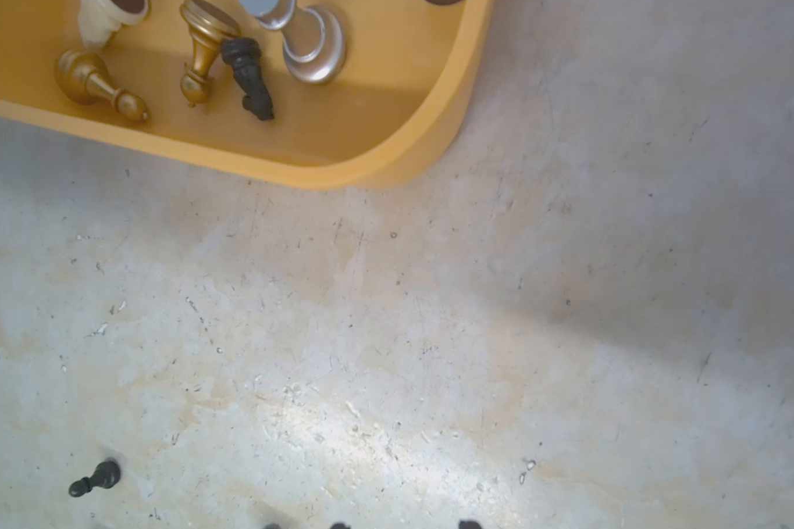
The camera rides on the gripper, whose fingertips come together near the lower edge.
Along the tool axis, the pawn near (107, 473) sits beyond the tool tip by 105 millimeters.
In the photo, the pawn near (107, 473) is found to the left of the gripper.
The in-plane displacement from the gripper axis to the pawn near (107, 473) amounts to 182 millimeters to the left and 105 millimeters down.
